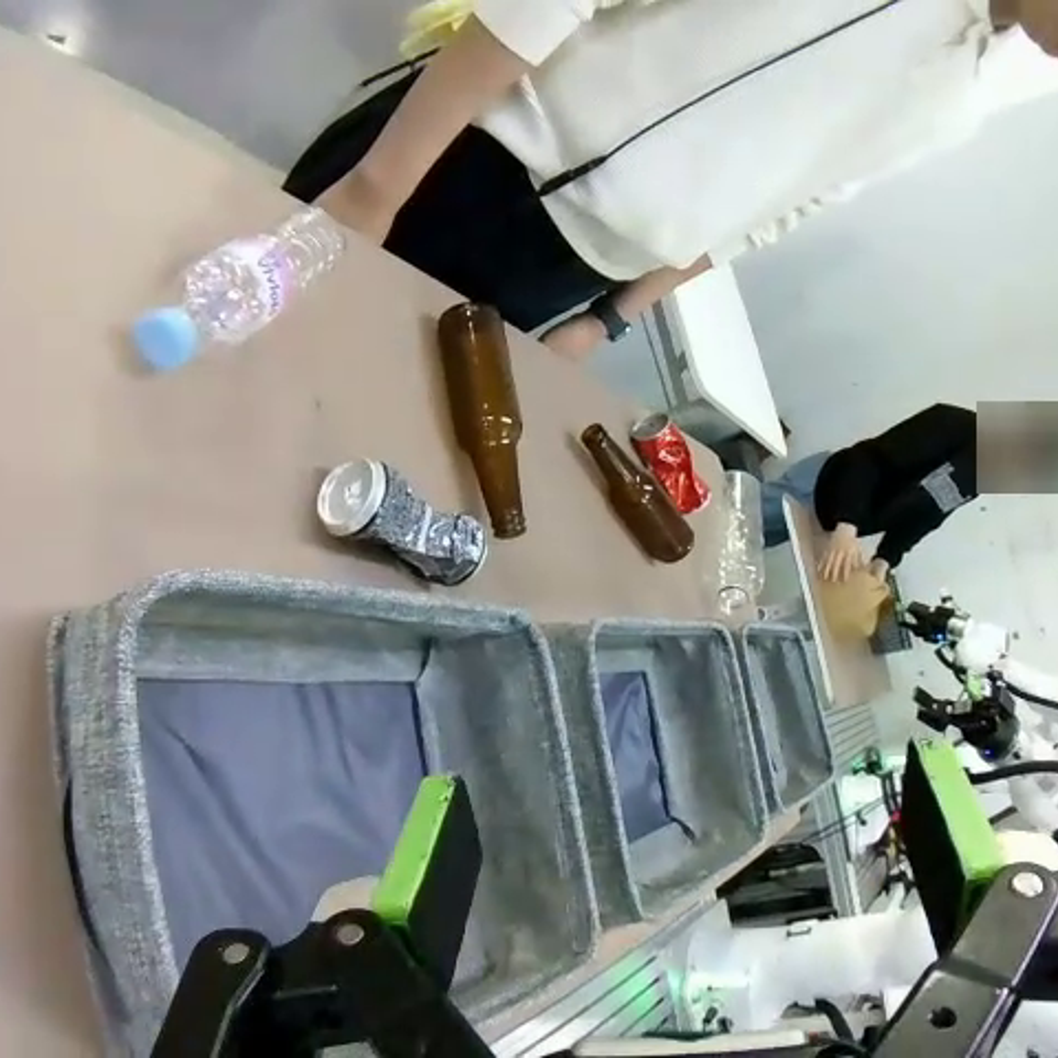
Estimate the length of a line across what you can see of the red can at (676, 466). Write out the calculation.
Physical size ≈ 12.9 cm
Edges: (645, 420), (702, 506)
Size in the image = √((702 − 645)² + (506 − 420)²) = 103 px
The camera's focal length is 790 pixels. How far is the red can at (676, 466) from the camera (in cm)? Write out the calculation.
Distance = focal length × physical size / size in the image = 790 × 12.9 / 103 = 98.9 cm
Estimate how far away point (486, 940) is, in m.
0.462
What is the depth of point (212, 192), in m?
0.437
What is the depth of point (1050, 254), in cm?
281.2
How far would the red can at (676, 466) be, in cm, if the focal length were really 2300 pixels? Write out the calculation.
Distance = focal length × physical size / size in the image = 2300 × 12.9 / 103 = 288.1 cm
